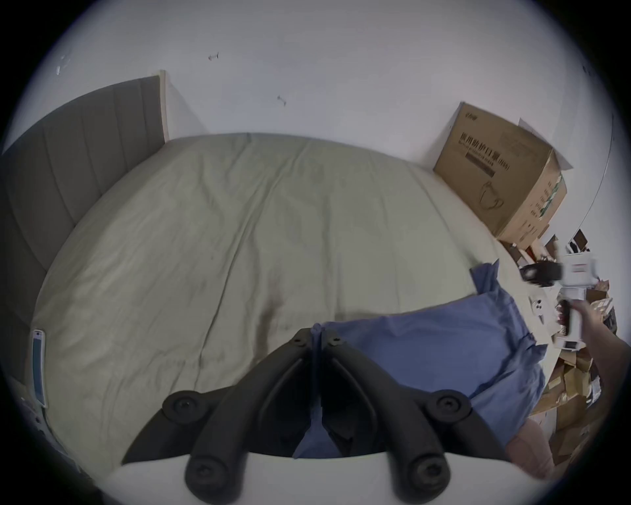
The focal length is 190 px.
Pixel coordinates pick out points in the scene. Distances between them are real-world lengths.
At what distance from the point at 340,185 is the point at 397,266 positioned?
0.874 ft

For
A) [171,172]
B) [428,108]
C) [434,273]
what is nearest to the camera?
[434,273]

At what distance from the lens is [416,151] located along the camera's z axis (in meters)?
0.85

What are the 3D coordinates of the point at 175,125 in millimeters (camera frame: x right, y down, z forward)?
(-689, -629, 597)

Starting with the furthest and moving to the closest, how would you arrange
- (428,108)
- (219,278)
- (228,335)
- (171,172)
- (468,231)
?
(428,108)
(468,231)
(171,172)
(219,278)
(228,335)

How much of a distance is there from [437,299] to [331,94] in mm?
869

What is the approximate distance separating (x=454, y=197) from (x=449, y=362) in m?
0.78

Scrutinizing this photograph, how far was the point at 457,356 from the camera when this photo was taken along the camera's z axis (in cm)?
20.4

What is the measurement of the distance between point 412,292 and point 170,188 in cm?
56.4

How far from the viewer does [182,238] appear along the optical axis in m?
0.26

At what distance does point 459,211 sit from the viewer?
1.910 feet

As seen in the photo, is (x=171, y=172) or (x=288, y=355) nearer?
(x=288, y=355)

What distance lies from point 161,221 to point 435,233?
24.25 inches

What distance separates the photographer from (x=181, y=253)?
242 mm

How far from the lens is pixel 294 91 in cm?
60.7

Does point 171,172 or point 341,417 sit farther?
point 171,172

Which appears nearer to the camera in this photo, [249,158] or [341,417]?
[341,417]

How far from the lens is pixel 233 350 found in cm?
17.6

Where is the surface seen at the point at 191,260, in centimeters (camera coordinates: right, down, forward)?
(-18.3, 1.1, 23.8)

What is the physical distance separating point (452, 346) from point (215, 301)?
1.134 feet

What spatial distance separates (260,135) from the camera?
2.252ft

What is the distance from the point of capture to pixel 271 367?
69mm

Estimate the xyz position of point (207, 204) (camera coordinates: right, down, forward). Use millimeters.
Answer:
(-217, -98, 326)
